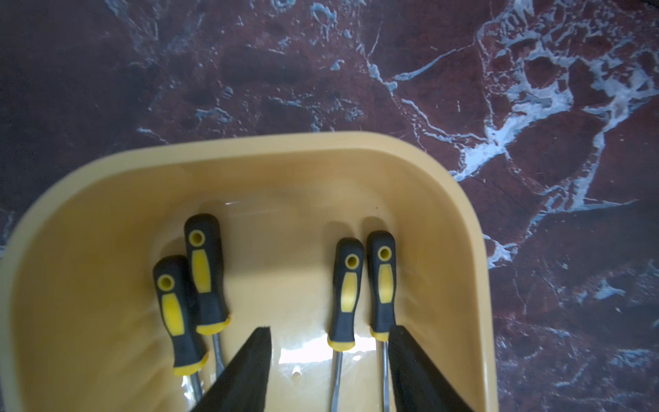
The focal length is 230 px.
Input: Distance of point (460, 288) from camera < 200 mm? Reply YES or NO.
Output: YES
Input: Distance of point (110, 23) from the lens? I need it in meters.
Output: approximately 0.129 m
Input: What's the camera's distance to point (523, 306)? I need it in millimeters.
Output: approximately 164 mm
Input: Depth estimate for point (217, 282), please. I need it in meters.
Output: approximately 0.127 m
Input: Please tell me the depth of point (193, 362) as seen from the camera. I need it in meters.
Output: approximately 0.126 m
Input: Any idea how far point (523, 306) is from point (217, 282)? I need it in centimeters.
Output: approximately 20.6 cm
